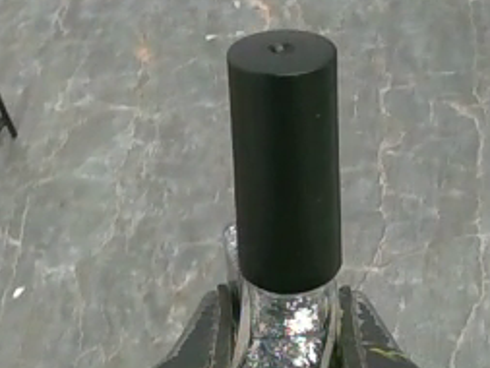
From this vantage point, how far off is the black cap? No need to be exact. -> Roughly 4 inches from the viewpoint.
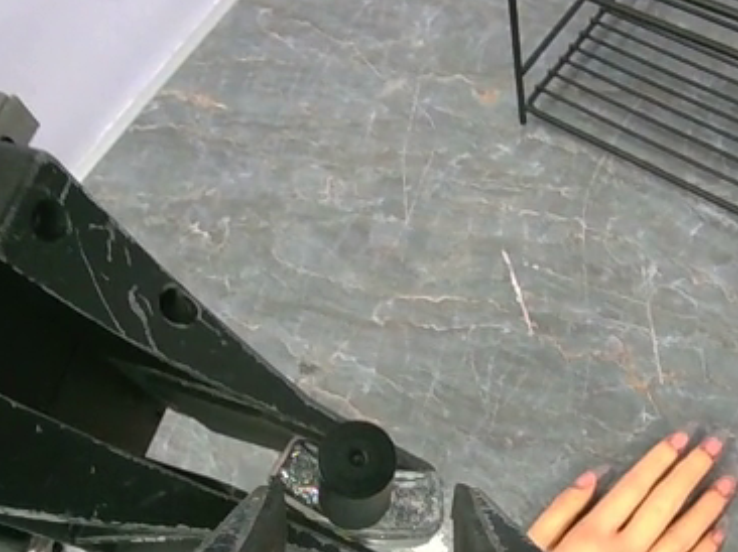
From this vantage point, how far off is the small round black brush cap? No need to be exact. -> Roughly 6 inches from the viewpoint.
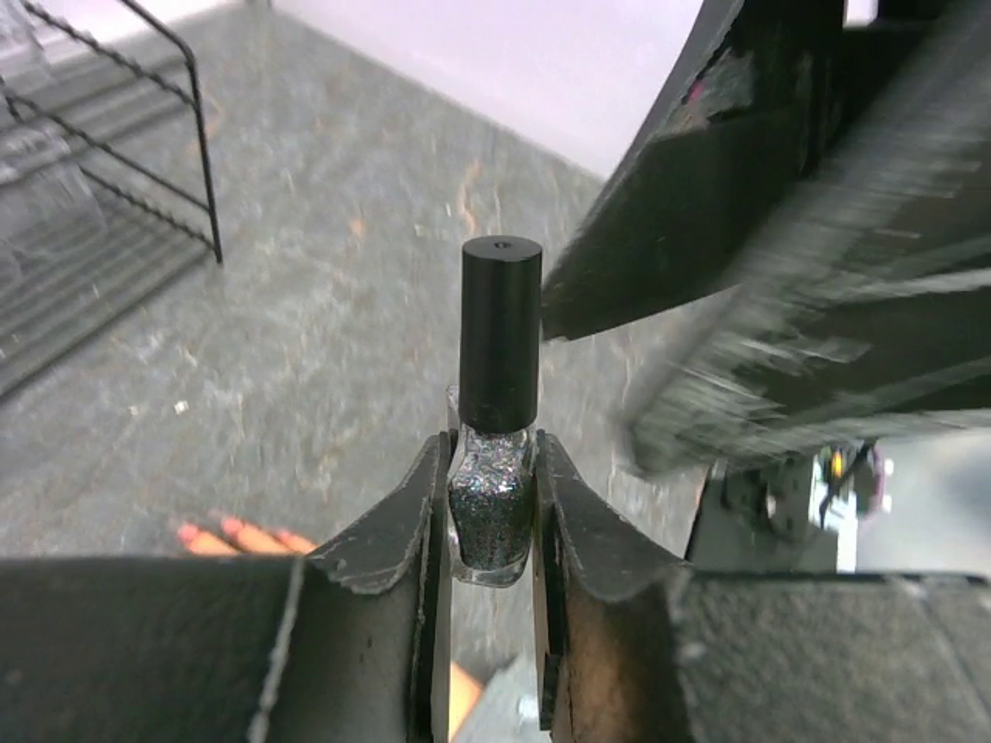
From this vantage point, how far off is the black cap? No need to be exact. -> Roughly 4 inches from the viewpoint.
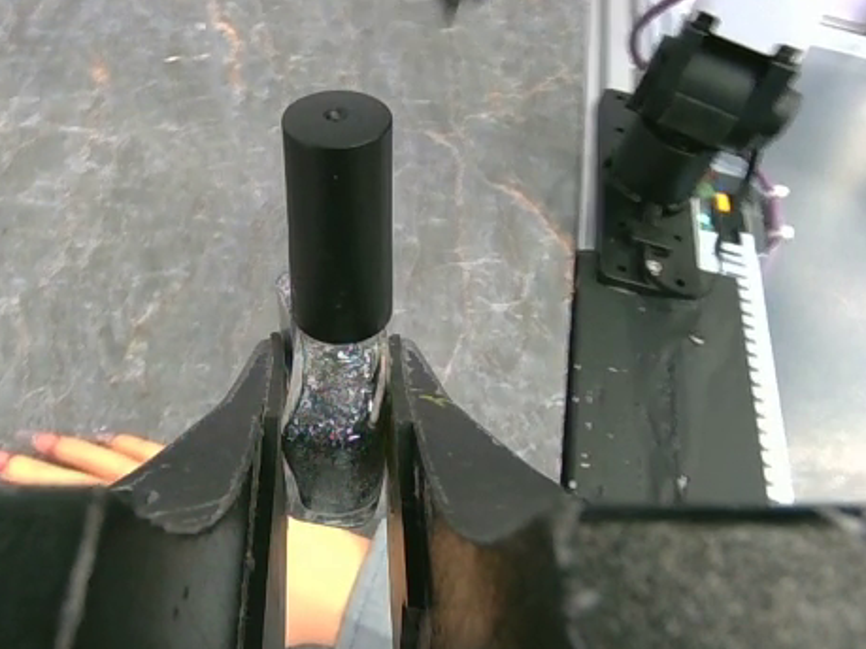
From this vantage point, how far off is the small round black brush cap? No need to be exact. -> Roughly 4 inches from the viewpoint.
